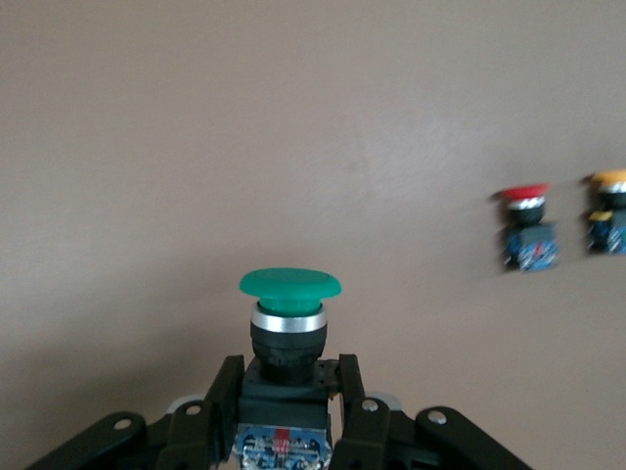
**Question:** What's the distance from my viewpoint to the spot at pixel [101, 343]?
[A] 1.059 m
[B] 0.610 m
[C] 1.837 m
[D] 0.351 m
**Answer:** [D]

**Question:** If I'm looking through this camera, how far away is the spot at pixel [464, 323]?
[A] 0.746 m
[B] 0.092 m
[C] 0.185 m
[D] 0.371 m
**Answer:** [D]

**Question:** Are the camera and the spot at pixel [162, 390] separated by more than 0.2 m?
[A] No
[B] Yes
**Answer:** [B]

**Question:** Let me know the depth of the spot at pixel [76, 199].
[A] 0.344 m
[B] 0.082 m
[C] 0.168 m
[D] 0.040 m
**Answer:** [A]

